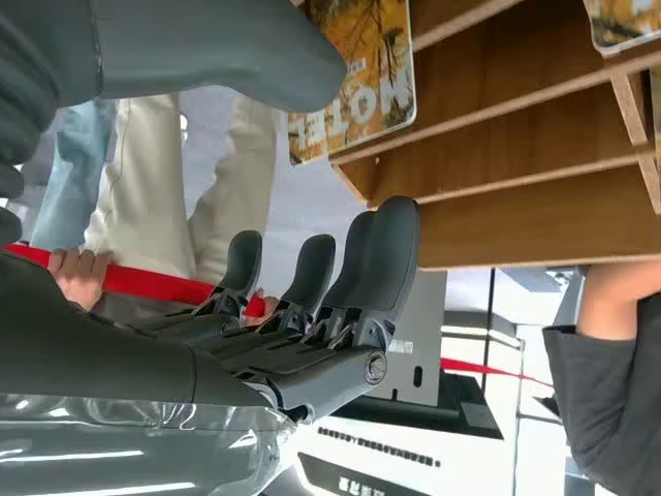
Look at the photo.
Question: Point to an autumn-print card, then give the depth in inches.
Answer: (358, 78), 4.5 inches

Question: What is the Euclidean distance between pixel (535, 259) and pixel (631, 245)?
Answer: 1.0 inches

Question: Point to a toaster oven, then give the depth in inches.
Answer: no toaster oven in this image

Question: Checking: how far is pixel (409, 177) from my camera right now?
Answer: 5.9 inches

